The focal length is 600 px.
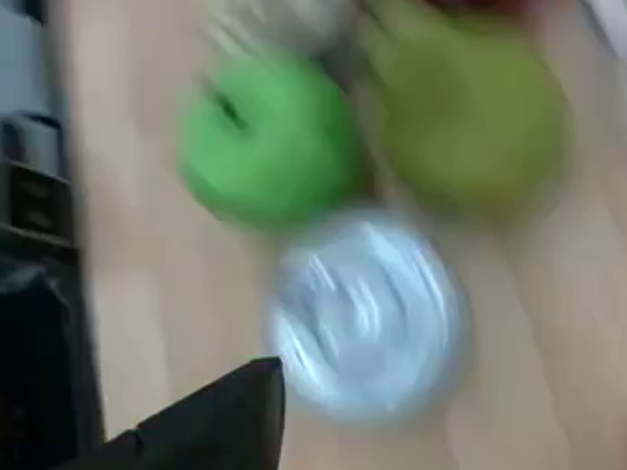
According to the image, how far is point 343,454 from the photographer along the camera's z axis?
0.914 ft

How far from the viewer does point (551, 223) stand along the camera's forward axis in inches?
9.99

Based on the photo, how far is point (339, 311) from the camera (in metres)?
0.254

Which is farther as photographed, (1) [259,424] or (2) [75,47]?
(2) [75,47]

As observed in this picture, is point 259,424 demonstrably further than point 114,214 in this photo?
No

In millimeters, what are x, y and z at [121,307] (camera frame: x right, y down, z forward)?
(-108, 42, 361)

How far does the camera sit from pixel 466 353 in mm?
260

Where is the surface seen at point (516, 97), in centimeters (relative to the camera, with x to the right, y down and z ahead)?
(7.6, -5.1, 21.9)

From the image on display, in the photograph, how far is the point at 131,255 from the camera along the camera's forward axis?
36.7 centimetres

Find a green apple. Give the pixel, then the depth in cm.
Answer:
[268, 134], 25.4 cm

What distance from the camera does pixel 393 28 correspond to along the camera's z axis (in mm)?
203

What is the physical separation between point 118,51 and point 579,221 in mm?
306

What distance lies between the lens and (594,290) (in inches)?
9.41

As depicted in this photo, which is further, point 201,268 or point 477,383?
point 201,268

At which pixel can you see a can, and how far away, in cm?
(360, 318), 24.9 cm

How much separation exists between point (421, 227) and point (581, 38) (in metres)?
0.113

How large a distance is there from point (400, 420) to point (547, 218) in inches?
4.46

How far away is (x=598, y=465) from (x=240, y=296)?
0.192m

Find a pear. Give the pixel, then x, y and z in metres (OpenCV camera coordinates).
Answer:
[466,106], at (0.055, -0.046, 0.215)

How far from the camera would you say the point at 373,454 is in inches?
10.68
